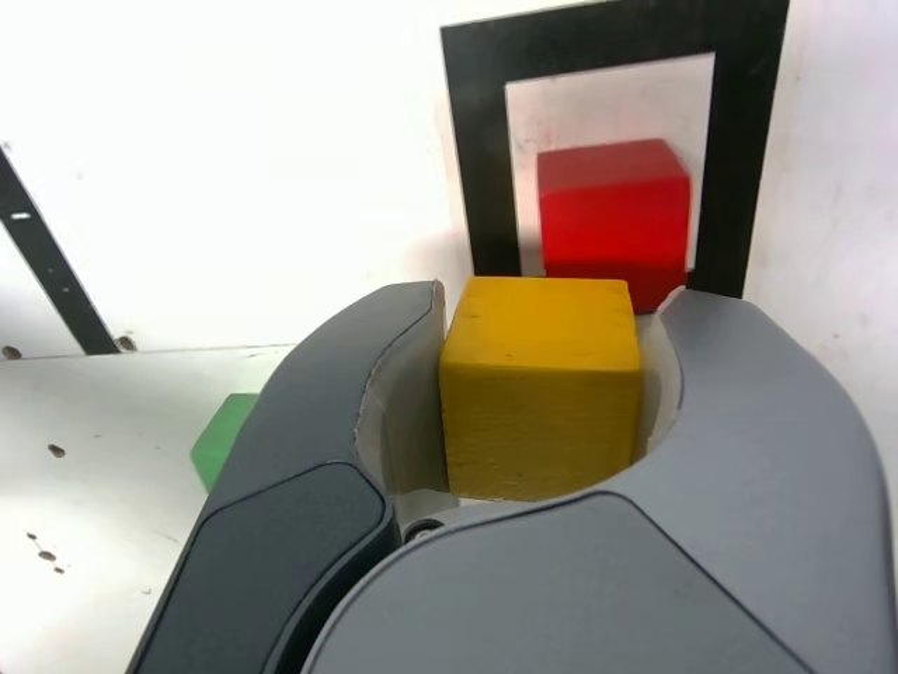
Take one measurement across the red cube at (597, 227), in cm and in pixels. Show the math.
True size ≈ 4.0 cm
Opposite edges: (538, 229), (691, 224)
Size in the image = √((691 - 538)² + (229 - 224)²) = 153 px
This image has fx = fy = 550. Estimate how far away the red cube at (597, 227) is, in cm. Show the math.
Depth = focal length · true size / size in the image = 550 · 4.0 / 153 = 14.4 cm
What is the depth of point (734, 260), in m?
0.192
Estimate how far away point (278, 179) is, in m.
0.197
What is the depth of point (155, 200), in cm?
20.8
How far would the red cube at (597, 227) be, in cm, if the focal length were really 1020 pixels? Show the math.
Depth = focal length · true size / size in the image = 1020 · 4.0 / 153 = 26.7 cm
